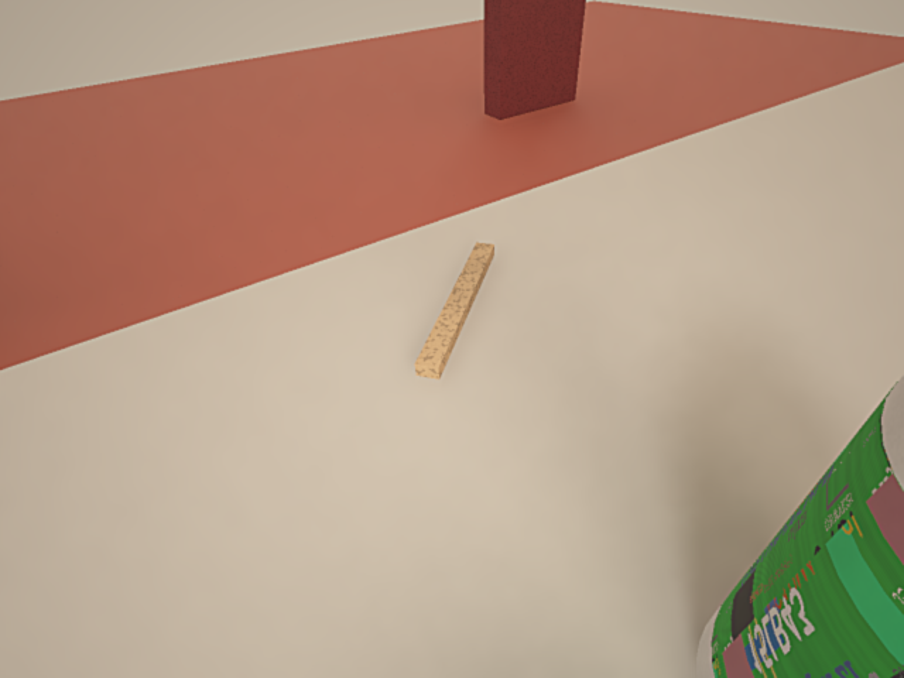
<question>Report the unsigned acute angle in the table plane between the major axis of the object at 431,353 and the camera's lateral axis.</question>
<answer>~73 deg.</answer>
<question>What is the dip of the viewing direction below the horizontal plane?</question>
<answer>~41 deg.</answer>
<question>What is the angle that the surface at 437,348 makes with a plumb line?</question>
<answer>~89 deg.</answer>
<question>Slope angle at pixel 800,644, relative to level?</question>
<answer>~90 deg.</answer>
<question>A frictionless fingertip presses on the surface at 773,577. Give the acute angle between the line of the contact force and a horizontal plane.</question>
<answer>~0 deg.</answer>
